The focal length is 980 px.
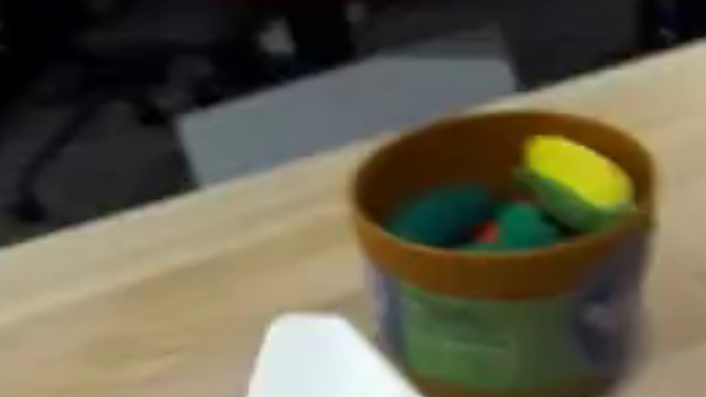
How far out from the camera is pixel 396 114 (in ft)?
6.05

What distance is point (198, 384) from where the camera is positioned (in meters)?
0.49

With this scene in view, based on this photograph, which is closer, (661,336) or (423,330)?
(423,330)

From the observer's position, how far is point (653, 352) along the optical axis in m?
0.46

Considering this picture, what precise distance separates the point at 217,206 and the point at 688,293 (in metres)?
0.30

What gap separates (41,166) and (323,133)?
58.10 inches

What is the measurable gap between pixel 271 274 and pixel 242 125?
45.66 inches

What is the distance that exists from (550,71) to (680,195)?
2.84 meters

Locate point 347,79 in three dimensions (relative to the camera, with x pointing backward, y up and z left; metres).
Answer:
(-1.808, 0.215, 0.006)

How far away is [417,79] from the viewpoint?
1.88 m

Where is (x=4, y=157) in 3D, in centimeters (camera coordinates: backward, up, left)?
(-327.1, 12.5, 105.4)

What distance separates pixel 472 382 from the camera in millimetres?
420

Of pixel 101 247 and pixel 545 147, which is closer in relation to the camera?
pixel 545 147

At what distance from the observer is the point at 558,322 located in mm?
399

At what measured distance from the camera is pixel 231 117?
1704mm

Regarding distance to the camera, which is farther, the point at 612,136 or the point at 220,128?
the point at 220,128

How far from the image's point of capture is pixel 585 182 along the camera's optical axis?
428mm

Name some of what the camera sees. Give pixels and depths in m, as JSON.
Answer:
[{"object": "bucket", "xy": [488, 255], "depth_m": 0.387}]
